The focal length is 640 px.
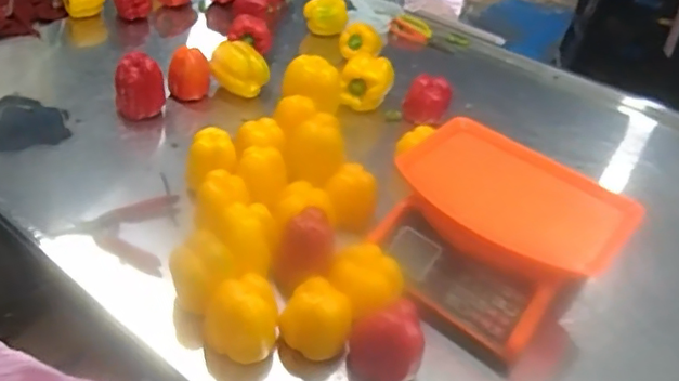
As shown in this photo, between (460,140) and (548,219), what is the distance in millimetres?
165

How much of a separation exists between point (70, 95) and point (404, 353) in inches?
29.49

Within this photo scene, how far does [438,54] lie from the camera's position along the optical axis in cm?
136.0

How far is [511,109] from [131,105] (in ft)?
2.389

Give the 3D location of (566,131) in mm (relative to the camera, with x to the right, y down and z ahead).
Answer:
(425, -115, 1264)

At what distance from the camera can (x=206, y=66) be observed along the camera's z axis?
3.581 feet

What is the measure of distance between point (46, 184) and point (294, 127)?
382mm

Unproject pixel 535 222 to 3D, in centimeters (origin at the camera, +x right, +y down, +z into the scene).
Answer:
(24.0, 3.7, 83.5)

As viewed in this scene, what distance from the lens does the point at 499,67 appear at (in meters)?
1.376

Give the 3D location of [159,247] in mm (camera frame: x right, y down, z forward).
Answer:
(-261, 82, 912)

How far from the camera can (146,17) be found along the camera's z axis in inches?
52.31

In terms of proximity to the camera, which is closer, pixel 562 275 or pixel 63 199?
pixel 562 275

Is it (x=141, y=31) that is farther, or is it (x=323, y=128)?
(x=141, y=31)

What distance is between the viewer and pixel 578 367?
2.667 feet

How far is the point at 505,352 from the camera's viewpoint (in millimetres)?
791

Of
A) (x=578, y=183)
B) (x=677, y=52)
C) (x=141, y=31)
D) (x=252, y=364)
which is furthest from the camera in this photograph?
(x=677, y=52)

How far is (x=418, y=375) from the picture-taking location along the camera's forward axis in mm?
764

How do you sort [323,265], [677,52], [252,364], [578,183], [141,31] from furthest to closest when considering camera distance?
[677,52] > [141,31] > [578,183] > [323,265] > [252,364]

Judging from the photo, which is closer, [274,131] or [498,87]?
[274,131]

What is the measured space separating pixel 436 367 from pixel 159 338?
347mm

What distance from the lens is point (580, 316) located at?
2.762 ft

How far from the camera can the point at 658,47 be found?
2407mm

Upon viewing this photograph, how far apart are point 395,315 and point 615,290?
0.324 metres
